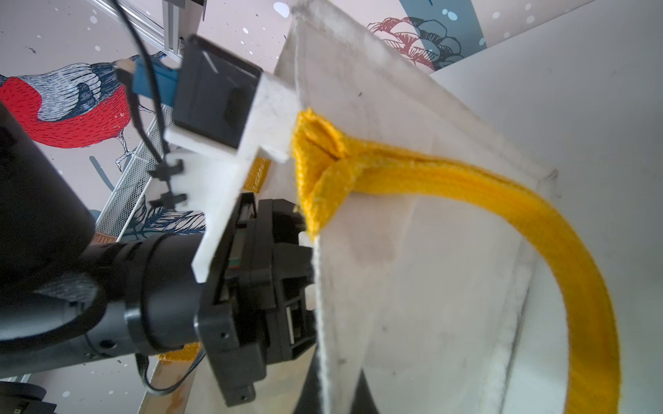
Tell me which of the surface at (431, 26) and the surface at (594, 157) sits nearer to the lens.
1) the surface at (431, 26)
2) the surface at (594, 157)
2
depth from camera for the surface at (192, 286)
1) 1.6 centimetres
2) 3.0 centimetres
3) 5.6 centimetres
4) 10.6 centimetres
4
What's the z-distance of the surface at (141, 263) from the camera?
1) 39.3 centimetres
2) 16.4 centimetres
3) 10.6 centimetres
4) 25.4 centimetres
3
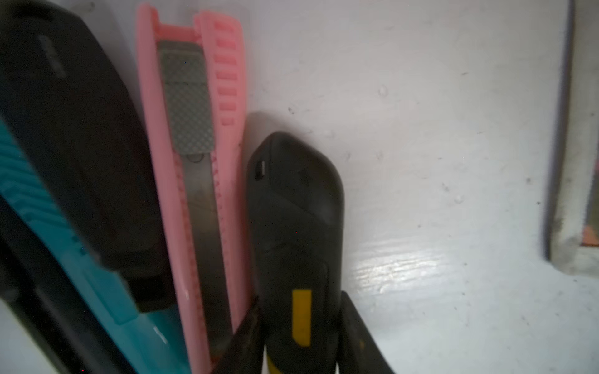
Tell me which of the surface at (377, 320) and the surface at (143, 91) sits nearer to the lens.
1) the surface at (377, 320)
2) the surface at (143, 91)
2
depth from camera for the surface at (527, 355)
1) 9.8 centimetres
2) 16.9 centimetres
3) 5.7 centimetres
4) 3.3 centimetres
1
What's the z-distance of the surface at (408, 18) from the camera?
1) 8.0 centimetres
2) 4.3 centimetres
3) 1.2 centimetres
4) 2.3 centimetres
1
